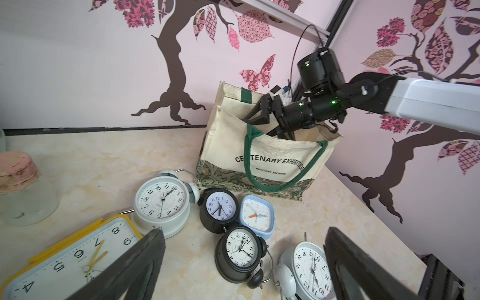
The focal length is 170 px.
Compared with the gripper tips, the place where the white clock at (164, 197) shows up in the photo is higher.
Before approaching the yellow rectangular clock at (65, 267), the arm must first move 27.9 cm to the left and 19.5 cm down.
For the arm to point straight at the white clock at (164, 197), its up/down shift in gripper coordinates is 16.6 cm down.
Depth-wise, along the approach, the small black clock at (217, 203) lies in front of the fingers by 23.7 cm.
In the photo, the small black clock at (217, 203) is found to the left of the gripper.
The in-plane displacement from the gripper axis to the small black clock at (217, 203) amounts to 5.8 cm to the left and 21.4 cm down.
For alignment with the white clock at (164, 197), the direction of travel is left.
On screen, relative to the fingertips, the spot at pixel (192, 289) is lower.
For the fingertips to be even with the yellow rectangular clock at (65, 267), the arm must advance 9.2 cm.
